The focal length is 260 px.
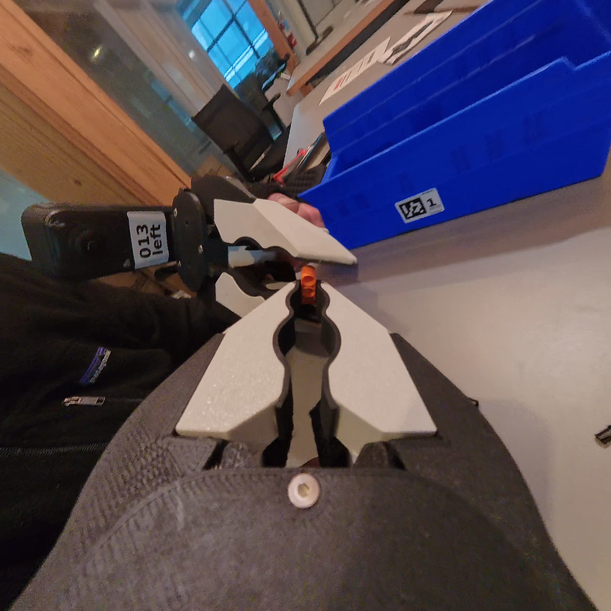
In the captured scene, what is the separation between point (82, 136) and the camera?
1.495 ft

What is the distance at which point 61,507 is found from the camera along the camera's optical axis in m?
0.20

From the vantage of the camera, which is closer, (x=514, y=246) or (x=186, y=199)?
(x=186, y=199)

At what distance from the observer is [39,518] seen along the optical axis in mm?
195

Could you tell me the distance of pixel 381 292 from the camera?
27.8cm

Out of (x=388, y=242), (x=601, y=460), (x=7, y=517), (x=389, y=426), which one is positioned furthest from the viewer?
(x=388, y=242)

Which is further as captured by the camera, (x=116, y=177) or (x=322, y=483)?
(x=116, y=177)

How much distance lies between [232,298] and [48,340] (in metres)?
0.21

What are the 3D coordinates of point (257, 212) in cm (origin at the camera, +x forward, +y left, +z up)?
(14.2, 2.6, 5.0)

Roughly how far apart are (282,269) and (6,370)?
0.24 m

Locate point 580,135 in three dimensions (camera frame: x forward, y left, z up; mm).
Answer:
(186, -195, 120)

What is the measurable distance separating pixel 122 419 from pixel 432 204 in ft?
1.22

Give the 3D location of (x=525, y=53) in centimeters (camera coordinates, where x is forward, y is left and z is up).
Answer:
(28.9, -24.1, 27.5)

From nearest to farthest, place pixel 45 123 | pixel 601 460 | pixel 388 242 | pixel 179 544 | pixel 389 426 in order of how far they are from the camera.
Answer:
pixel 179 544, pixel 389 426, pixel 601 460, pixel 388 242, pixel 45 123

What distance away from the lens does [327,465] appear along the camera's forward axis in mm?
206

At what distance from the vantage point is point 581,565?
0.12 m

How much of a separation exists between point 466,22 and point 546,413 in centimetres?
39.6

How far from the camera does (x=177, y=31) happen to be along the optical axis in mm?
4044

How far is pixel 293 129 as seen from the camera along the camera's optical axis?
3.674ft

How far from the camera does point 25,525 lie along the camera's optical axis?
0.19m

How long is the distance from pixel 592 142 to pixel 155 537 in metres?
0.31

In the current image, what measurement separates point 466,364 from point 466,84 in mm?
351

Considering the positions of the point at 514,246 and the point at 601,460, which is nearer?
the point at 601,460
